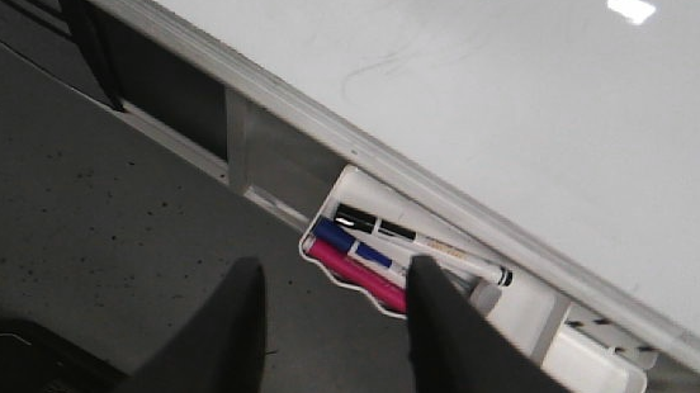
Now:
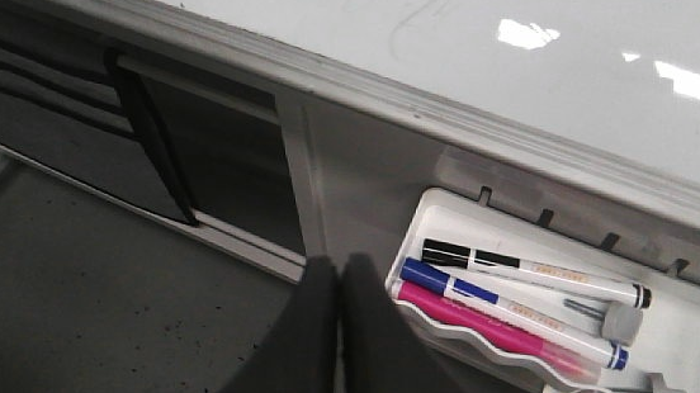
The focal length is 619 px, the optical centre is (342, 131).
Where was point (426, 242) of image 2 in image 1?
[340, 207]
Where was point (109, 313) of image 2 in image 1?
[21, 153]
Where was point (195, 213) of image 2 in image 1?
[123, 102]
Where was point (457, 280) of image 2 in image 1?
[360, 243]
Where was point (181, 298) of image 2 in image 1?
[96, 149]
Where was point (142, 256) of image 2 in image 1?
[58, 102]
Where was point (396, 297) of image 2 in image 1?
[306, 252]
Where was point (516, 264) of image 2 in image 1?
[412, 237]
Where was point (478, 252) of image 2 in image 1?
[383, 222]
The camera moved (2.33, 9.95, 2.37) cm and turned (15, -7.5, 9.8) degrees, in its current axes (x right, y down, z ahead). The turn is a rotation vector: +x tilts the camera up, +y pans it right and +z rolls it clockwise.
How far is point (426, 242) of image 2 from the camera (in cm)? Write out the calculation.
Same point in image 1: (340, 207)
Lens distortion: small
Without the rotation = (340, 207) rotated by (-15, 7.5, -9.8) degrees = (453, 374)
Parallax in y = 374 - 242 = 132 px
Pixels from centre = 374 - 131 = 243 px
Depth = (focal length × move down - pixels from centre × move ahead) / parallax = (619 × 9.95 - 243 × 2.37) / 132 = (6159.05 - 575.91) / 132 = 5583.14 / 132 = 42.3 cm
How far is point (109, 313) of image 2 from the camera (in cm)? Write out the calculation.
Same point in image 1: (21, 153)
Lens distortion: small
Without the rotation = (21, 153) rotated by (-15, 7.5, -9.8) degrees = (126, 363)
Parallax in y = 363 - 313 = 50 px
Pixels from centre = 363 - 131 = 232 px
Depth = (focal length × move down - pixels from centre × move ahead) / parallax = (619 × 9.95 - 232 × 2.37) / 50 = (6159.05 - 549.84) / 50 = 5609.21 / 50 = 112.2 cm
